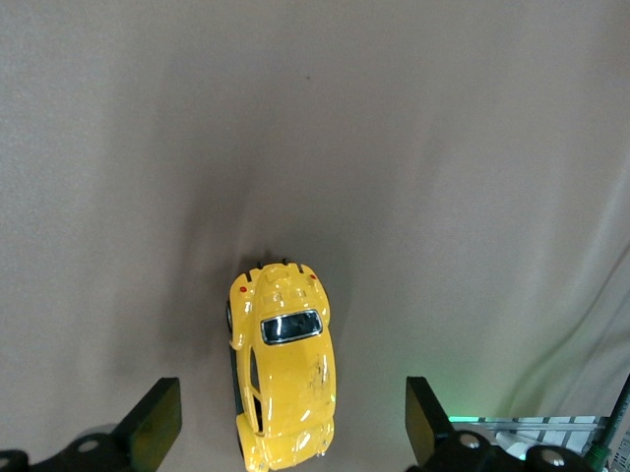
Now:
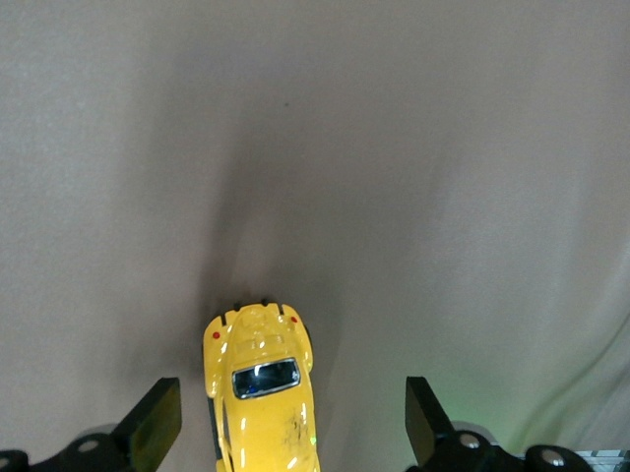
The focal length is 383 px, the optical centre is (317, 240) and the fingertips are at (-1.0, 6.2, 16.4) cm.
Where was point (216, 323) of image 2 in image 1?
[241, 279]
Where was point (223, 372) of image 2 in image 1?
[252, 322]
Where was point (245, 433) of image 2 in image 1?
[273, 376]
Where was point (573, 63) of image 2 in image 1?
[554, 53]
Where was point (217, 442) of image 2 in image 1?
[238, 397]
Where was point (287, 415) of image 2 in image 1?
[312, 360]
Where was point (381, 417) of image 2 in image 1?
[385, 378]
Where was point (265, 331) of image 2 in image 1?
[288, 286]
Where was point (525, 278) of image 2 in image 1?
[513, 250]
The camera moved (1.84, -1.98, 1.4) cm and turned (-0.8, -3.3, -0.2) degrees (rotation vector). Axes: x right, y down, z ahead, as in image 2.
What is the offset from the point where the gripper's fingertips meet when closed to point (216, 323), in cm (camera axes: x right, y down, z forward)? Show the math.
Match in image 1: (241, 279)
Lens distortion: small
Corrected for the turn = (241, 279) rotated by (0.8, 3.3, 0.2) degrees = (264, 273)
Disparity in y = 273 − 323 = -50 px
Pixels from centre = 273 − 240 = 33 px
Depth = (focal length × move down − pixels from centre × move ahead) / disparity = (383 × (-1.98) − 33 × 1.4) / (-50) = (-758.34 − 46.2) / (-50) = -804.54 / (-50) = 16.1 cm
Right of the camera = (x − centre x) × depth / focal length = (216 − 317) × 16.1 / 383 = -4.2 cm
Down from the camera = (y − centre y) × depth / focal length = (323 − 240) × 16.1 / 383 = 3.5 cm
Offset = (right, down, depth) − fingertips = (-4.2, 3.5, 16.1) − (-1.0, 6.2, 16.4) = (-3.2, -2.7, -0.3) cm
Between the fingers? no
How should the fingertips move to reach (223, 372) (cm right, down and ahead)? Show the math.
Match in image 1: (252, 322)
Lens distortion: small
Corrected for the turn = (252, 322) rotated by (0.8, 3.3, 0.2) degrees = (274, 316)
Disparity in y = 316 − 372 = -56 px
Pixels from centre = 316 − 240 = 76 px
Depth = (focal length × move down − pixels from centre × move ahead) / disparity = (383 × (-1.98) − 76 × 1.4) / (-56) = (-758.34 − 106.4) / (-56) = -864.74 / (-56) = 15.4 cm
Right of the camera = (x − centre x) × depth / focal length = (223 − 317) × 15.4 / 383 = -3.8 cm
Down from the camera = (y − centre y) × depth / focal length = (372 − 240) × 15.4 / 383 = 5.3 cm
Offset = (right, down, depth) − fingertips = (-3.8, 5.3, 15.4) − (-1.0, 6.2, 16.4) = (-2.8, -0.9, -1.0) cm
Between the fingers? maybe
